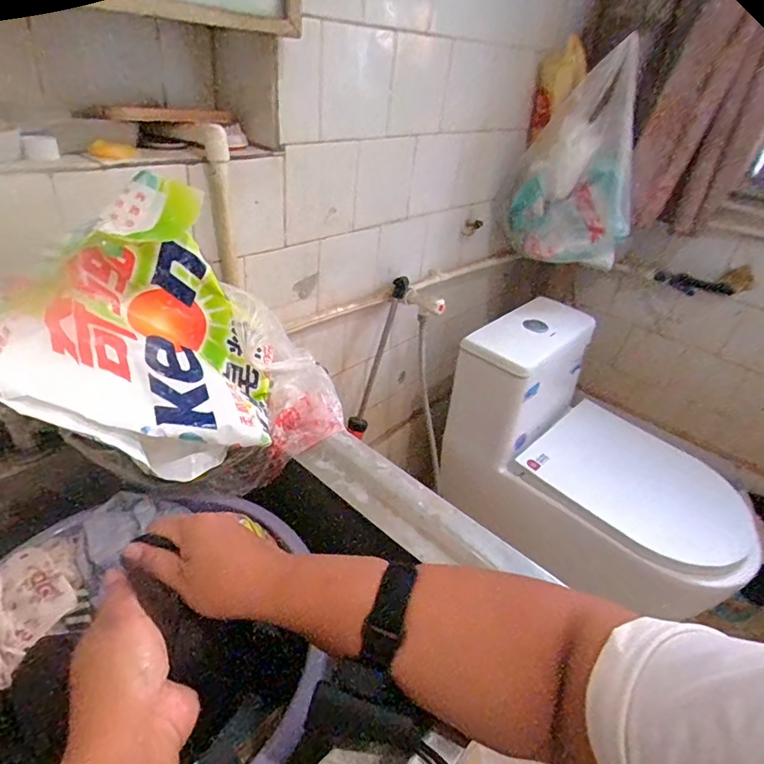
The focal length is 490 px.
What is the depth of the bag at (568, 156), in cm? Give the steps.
Opposite edges: (622, 40), (609, 270)
Actual size: about 46.9 cm
Size in pixels = sqrt((622 - 609)^2 + (270 - 40)^2) = 230 px
Depth = focal length * actual size / size in pixels = 490 * 46.9 / 230 = 99.9 cm
